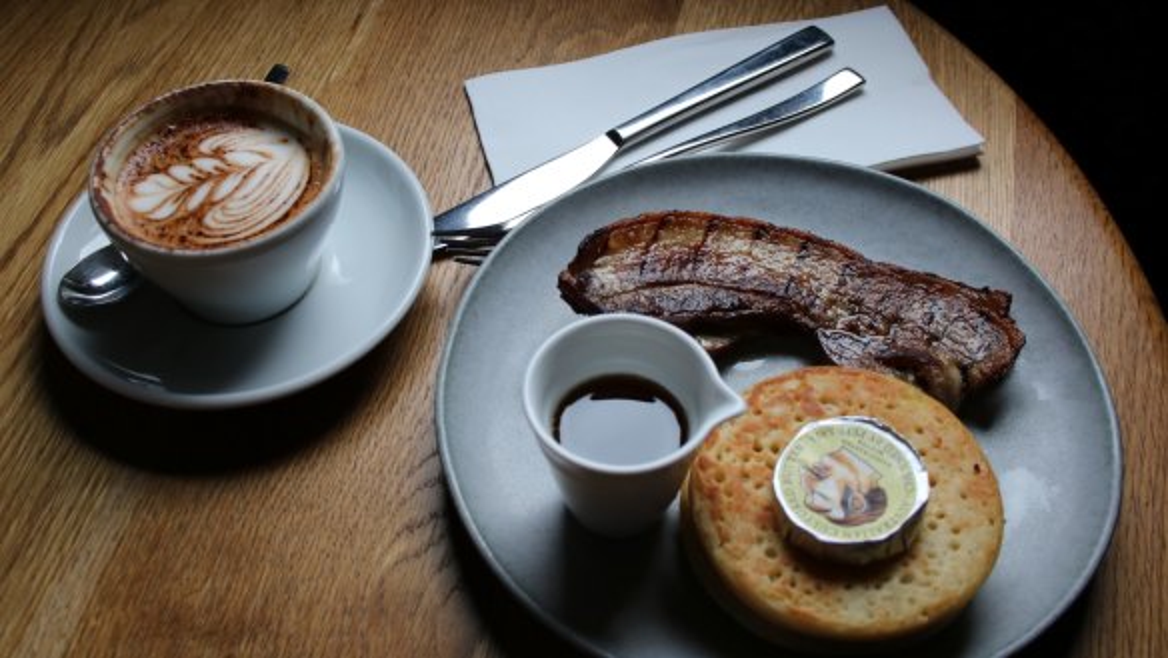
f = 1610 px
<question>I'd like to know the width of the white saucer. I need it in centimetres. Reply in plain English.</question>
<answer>About 13.2 cm, judging by the image.</answer>
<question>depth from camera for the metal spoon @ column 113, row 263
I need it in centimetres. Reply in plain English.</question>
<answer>The camera is 56.8 cm from the metal spoon @ column 113, row 263.</answer>
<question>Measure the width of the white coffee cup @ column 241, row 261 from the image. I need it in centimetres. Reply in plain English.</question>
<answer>Around 8.5 cm across.</answer>
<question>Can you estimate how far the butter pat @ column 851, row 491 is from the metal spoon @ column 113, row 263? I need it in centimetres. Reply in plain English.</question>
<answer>I'd say 27.0 cm.</answer>
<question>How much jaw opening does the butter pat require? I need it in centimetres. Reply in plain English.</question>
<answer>Roughly 4.5 cm.</answer>
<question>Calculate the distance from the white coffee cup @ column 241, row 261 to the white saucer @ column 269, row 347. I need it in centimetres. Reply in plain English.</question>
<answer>4.3 cm</answer>
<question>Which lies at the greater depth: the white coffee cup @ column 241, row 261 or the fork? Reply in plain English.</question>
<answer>The fork is the farther one.</answer>
